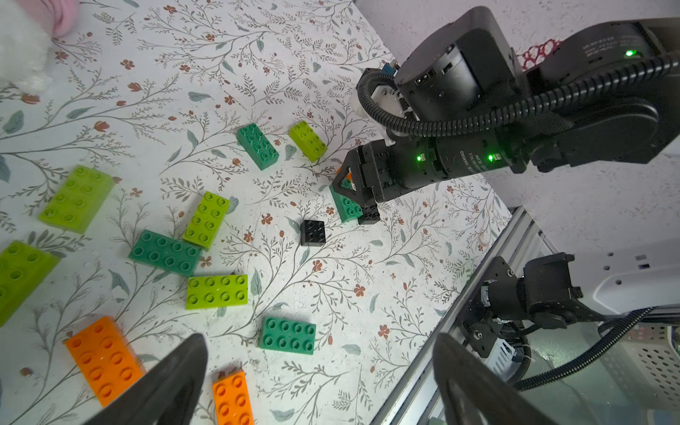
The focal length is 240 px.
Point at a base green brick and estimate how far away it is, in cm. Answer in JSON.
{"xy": [251, 137], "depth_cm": 35.6}
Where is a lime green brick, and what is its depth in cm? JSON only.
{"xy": [72, 208], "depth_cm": 24.6}
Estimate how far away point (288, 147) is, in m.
0.403
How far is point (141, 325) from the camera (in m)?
0.248
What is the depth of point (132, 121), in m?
0.319
